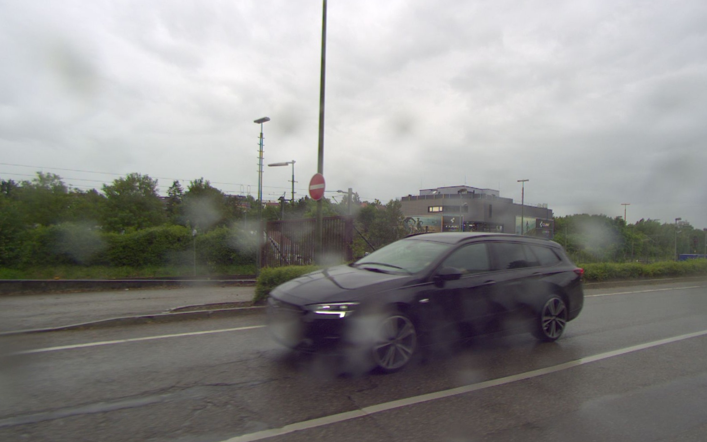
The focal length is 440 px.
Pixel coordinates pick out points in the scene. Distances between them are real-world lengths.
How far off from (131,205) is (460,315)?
53.0 m

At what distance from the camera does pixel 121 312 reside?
7727 mm

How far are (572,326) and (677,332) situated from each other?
61.4 inches

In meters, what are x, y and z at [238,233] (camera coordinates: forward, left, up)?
(52.35, 13.38, -1.39)

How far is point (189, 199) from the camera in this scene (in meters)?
57.2

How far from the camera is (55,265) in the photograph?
42774 mm

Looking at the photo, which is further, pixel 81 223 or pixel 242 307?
pixel 81 223

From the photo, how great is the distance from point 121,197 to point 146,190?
374 cm

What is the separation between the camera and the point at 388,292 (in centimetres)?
506

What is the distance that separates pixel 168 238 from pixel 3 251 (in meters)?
13.5

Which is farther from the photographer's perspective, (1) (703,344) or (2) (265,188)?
(2) (265,188)

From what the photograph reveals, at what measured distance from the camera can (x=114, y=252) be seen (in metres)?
45.1

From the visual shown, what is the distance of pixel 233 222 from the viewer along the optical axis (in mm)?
60971

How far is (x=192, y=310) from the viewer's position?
7229 millimetres

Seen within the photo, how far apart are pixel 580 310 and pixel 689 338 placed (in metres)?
1.48

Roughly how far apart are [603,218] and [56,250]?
56.3 meters

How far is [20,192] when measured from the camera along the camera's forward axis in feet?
152

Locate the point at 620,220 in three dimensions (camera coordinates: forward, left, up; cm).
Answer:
(4823, -3006, 8)

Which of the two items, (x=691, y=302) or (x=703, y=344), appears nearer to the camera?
(x=703, y=344)

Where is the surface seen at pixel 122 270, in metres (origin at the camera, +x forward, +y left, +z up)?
(45.25, 23.00, -4.73)

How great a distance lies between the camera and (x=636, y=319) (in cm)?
732

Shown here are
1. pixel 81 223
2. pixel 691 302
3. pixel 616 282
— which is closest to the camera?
pixel 691 302

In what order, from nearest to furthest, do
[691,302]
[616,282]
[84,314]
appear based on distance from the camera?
[84,314], [691,302], [616,282]
